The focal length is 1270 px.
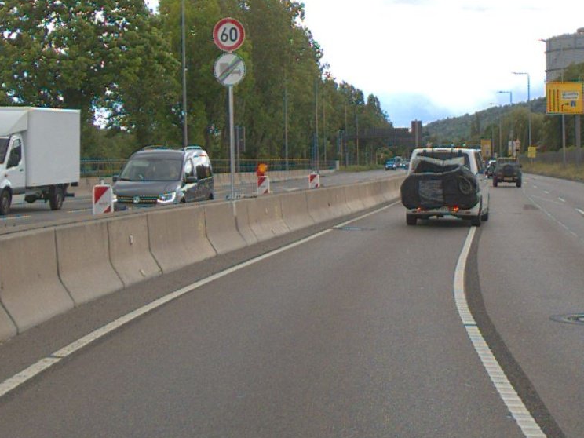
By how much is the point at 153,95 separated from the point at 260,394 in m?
71.5

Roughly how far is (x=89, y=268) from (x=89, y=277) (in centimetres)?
18

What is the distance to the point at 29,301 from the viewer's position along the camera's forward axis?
11.7m

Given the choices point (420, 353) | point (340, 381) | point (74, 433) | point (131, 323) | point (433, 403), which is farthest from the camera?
point (131, 323)

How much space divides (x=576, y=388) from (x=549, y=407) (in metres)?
0.89

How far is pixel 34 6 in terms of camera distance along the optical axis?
63.7m

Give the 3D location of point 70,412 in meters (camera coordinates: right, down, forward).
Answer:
(-1.37, 1.14, 7.89)

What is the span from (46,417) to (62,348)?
2618 millimetres

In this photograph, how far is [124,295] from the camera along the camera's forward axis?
47.0 ft

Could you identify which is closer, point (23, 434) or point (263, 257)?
point (23, 434)

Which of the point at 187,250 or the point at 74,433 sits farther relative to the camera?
the point at 187,250

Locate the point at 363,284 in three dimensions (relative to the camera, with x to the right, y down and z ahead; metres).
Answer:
(0.92, 0.80, 16.43)

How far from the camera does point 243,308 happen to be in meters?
13.5

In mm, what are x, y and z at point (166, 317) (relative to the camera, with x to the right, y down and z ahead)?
(-1239, 922, 12518)

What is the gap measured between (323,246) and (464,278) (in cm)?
619

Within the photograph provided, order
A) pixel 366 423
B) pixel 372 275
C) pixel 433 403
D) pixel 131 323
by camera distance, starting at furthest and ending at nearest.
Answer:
pixel 372 275
pixel 131 323
pixel 433 403
pixel 366 423

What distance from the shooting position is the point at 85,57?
195 ft

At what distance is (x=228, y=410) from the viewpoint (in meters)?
7.94

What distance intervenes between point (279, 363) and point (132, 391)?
1672 mm

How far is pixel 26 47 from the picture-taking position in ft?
198

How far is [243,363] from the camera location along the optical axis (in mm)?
9735

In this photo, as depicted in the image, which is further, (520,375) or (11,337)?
(11,337)

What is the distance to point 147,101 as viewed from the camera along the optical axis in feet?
254
